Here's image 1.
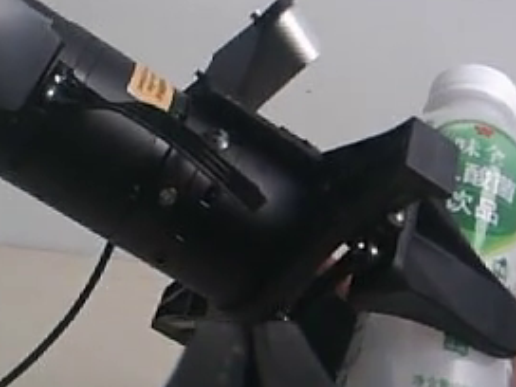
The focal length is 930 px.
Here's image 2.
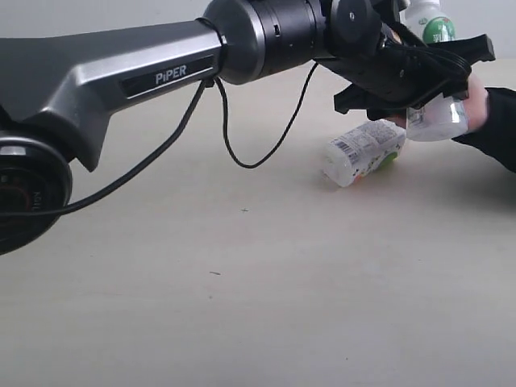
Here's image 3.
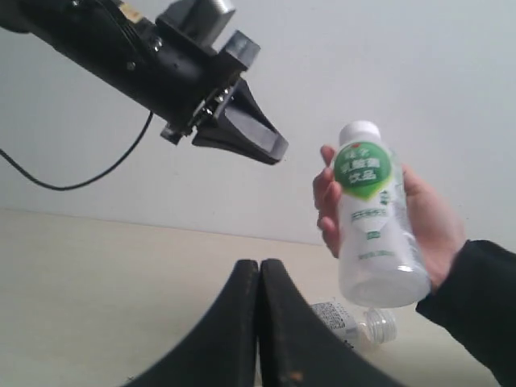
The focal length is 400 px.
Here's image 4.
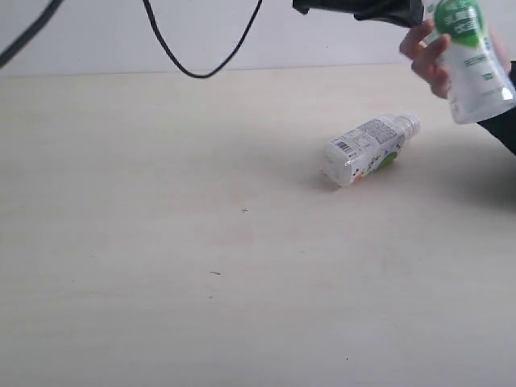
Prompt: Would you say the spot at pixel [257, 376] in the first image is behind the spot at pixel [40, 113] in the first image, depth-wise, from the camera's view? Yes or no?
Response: no

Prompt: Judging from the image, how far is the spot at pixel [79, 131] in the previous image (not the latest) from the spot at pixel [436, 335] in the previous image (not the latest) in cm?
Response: 72.0

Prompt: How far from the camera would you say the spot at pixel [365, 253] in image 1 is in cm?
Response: 28.8

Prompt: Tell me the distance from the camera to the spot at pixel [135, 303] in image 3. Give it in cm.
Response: 55.7

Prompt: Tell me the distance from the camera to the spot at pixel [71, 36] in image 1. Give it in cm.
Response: 29.2

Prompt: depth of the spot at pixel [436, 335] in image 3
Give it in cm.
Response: 48.0

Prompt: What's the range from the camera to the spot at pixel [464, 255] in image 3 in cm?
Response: 29.9

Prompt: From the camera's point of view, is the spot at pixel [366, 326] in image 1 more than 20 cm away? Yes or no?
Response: yes

